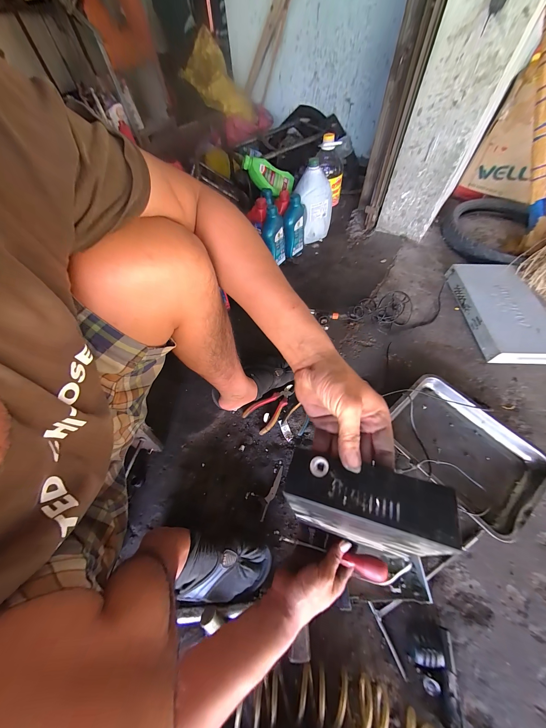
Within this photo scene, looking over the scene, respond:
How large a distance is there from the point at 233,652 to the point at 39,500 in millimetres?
322

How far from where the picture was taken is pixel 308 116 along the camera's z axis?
1.41m

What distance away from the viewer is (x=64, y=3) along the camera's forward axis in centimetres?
124.9

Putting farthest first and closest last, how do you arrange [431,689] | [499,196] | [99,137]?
[499,196]
[431,689]
[99,137]

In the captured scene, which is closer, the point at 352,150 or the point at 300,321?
the point at 300,321

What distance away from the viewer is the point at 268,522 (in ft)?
1.87

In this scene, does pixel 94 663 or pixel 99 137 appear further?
pixel 99 137

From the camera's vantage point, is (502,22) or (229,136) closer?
(502,22)

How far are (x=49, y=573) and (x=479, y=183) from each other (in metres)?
1.94

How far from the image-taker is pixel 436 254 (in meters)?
1.05

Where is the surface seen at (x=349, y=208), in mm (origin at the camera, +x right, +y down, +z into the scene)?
(412, -837, 1260)

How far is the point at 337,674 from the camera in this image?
436 mm

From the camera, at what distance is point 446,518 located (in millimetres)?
211

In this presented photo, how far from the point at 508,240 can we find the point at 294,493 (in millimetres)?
1496

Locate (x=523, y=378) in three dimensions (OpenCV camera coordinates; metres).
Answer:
(0.789, 0.045, 0.735)

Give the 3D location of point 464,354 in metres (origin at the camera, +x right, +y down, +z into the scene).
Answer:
(0.638, -0.031, 0.778)

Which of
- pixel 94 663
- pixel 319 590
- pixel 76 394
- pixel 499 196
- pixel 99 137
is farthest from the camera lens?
pixel 499 196

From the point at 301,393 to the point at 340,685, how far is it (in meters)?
0.57

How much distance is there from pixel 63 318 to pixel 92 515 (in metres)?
0.22

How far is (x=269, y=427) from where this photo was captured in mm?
678

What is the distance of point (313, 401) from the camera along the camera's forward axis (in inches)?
11.41

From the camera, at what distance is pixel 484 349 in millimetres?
770

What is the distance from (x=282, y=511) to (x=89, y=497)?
1.536ft
